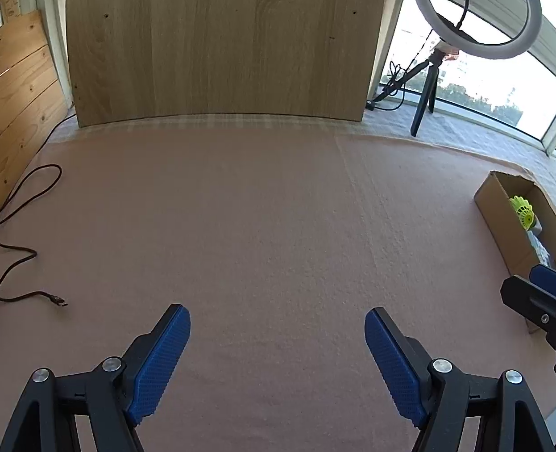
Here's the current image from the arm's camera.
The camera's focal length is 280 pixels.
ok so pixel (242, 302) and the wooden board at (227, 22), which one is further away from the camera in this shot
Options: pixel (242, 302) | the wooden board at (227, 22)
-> the wooden board at (227, 22)
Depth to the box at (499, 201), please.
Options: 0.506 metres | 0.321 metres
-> 0.321 metres
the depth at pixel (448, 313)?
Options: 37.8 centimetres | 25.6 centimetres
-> 25.6 centimetres
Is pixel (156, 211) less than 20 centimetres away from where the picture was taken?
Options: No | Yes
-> No
